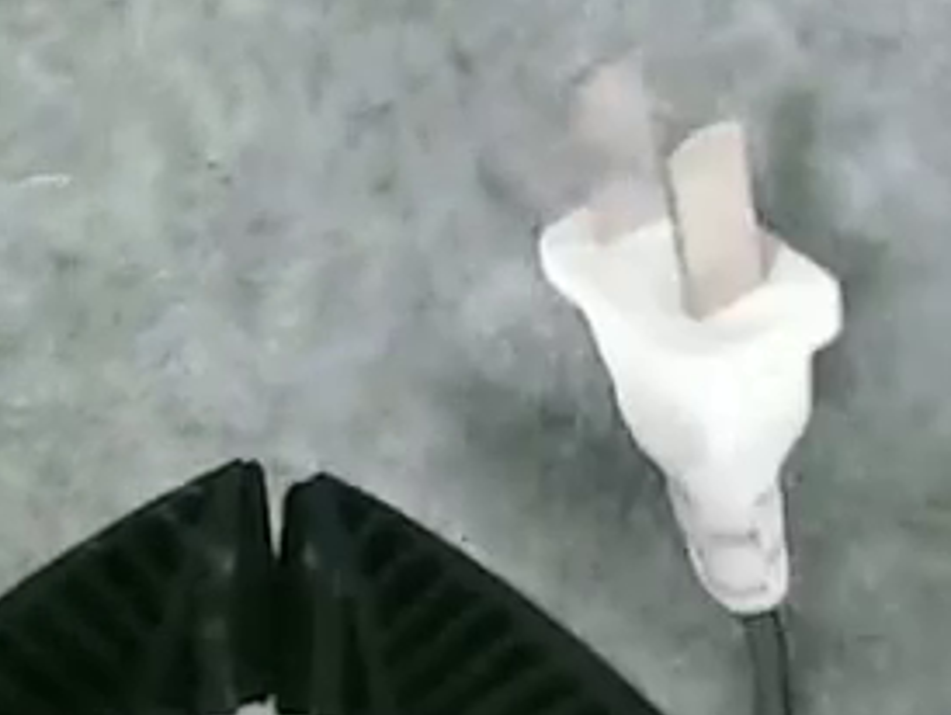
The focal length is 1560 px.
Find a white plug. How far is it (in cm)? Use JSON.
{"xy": [709, 387], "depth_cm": 13.3}
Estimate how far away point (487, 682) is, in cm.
10.6
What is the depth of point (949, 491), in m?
0.143
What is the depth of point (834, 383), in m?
0.138
